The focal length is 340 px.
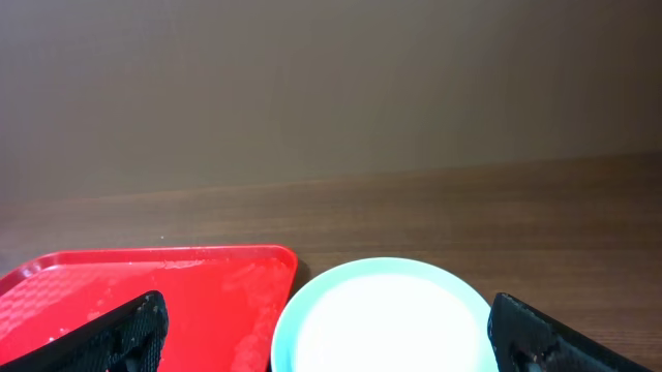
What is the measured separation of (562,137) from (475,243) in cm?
31.3

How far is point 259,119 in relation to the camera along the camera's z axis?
60.4 centimetres

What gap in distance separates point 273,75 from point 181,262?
33.0 cm

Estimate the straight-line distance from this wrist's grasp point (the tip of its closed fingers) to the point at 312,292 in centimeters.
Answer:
24.3

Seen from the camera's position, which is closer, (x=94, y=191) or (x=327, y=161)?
(x=327, y=161)

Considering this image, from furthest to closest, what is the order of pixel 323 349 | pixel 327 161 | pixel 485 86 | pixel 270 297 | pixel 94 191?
pixel 94 191
pixel 327 161
pixel 485 86
pixel 270 297
pixel 323 349

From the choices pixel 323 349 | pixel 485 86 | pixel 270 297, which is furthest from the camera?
pixel 485 86

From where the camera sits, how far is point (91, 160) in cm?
67.8

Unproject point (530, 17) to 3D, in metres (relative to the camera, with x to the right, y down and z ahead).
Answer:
(0.299, -0.248, 0.491)

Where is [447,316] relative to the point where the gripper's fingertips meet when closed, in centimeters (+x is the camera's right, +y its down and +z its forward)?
(10.7, 8.4, 20.5)

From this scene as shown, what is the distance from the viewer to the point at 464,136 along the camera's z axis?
1.906 ft

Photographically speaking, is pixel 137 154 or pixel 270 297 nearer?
pixel 270 297

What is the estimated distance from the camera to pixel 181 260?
44.5 centimetres

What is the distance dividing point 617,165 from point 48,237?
94.9 centimetres

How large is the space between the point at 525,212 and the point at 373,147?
26.4 cm

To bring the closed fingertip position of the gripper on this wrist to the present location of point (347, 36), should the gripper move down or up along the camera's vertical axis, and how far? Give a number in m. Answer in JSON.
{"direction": "up", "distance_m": 0.269}

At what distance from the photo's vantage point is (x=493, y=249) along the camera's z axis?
1.267 feet

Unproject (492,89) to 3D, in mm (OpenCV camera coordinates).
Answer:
(268, -155, 541)

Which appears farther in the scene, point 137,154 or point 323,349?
point 137,154

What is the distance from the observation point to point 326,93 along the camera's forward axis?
571mm

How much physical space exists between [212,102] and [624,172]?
2.221ft

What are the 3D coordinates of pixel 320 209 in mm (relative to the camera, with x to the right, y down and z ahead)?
(-12, 38, 527)

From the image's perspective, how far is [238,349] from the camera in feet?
1.00

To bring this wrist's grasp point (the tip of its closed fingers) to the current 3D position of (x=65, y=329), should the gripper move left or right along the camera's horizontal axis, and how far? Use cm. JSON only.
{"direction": "left", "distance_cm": 28.3}

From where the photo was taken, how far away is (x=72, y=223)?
1.993 ft

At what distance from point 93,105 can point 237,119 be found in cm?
27.8

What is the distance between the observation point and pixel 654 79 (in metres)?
0.51
